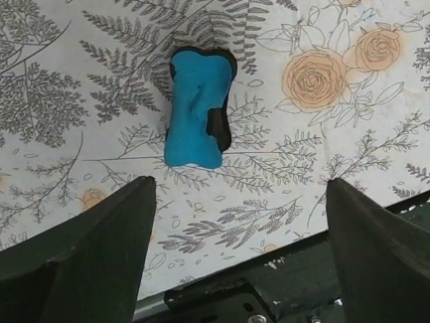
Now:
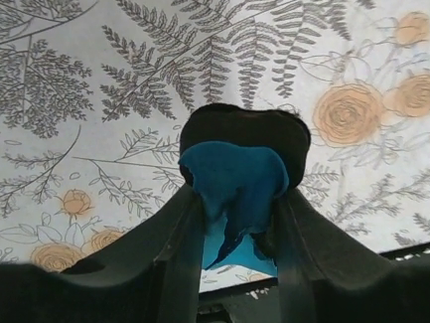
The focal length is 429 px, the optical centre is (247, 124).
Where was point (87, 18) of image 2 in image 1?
[66, 37]
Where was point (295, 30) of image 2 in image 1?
[244, 11]
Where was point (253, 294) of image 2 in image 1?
[271, 265]
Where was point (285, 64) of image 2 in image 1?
[244, 43]
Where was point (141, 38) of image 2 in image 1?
[114, 45]
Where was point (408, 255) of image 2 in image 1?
[412, 207]
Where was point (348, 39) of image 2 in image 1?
[295, 9]
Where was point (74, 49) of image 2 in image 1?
[62, 65]
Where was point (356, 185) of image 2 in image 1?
[340, 145]
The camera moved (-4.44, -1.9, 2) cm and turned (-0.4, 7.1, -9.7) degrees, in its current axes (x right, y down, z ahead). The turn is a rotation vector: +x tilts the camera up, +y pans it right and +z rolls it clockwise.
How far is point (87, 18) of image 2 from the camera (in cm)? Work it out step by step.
Match in image 1: (66, 37)
Lens distortion: small
With the camera's turn undone = (66, 37) rotated by (0.4, -7.1, 9.7) degrees = (19, -7)
Parallax in x = 19 − 87 = -68 px
Pixels from centre = 19 − 247 = -228 px
Depth = (focal length × move right − pixels from centre × move ahead) / parallax = (429 × (-4.44) − (-228) × 2) / (-68) = (-1904.76 − (-456)) / (-68) = -1448.76 / (-68) = 21.3 cm
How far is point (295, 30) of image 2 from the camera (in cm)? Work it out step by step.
Match in image 1: (244, 11)
Lens distortion: small
With the camera's turn undone = (244, 11) rotated by (0.4, -7.1, 9.7) degrees = (210, 4)
Parallax in x = 210 − 295 = -85 px
Pixels from centre = 210 − 247 = -37 px
Depth = (focal length × move right − pixels from centre × move ahead) / parallax = (429 × (-4.44) − (-37) × 2) / (-85) = (-1904.76 − (-74)) / (-85) = -1830.76 / (-85) = 21.5 cm
